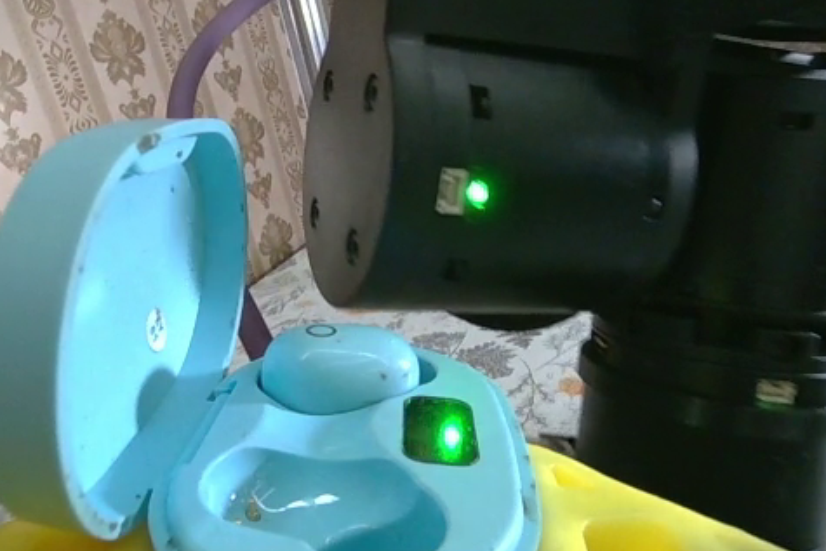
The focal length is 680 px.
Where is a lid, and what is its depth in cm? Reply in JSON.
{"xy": [108, 308], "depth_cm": 7.4}
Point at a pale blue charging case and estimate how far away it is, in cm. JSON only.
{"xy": [312, 543], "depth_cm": 6.4}
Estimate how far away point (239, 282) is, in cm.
10.5
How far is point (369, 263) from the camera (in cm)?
11.3
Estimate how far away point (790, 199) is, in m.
0.132
